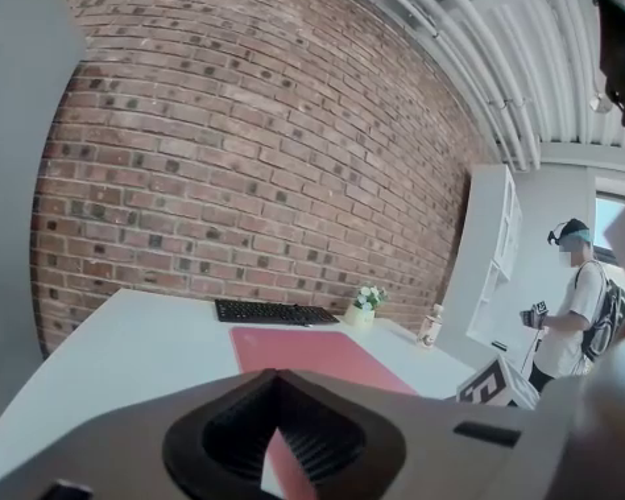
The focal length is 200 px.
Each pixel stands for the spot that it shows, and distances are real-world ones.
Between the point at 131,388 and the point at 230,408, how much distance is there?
0.296m

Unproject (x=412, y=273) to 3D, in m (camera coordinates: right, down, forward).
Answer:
(0.601, 0.131, 1.166)

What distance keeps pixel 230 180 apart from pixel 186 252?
27.1cm

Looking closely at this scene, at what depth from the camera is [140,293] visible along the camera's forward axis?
467 millimetres

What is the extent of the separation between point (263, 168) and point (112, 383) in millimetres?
682

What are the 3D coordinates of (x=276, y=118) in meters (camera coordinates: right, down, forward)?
(-0.110, -0.462, 0.632)

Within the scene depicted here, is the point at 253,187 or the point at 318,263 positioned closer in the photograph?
the point at 253,187

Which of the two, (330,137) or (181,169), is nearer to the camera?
(181,169)

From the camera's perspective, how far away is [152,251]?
0.492m

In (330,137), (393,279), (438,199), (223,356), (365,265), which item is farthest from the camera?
(438,199)

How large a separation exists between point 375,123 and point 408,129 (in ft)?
0.842

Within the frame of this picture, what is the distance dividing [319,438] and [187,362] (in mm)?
349

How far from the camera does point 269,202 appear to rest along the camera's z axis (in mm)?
668

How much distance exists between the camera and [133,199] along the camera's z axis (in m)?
0.445

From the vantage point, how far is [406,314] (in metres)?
1.230

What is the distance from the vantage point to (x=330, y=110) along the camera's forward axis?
73.2 centimetres

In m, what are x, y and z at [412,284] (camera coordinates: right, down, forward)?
(0.618, 0.198, 1.188)

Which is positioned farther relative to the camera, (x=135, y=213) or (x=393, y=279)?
(x=393, y=279)

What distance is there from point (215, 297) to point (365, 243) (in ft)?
2.233

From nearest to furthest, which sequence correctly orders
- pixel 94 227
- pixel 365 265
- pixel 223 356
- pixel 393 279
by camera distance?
pixel 223 356 < pixel 94 227 < pixel 365 265 < pixel 393 279

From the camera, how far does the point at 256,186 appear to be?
25.06 inches

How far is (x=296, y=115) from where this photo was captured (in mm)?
665

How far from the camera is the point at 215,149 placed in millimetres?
552
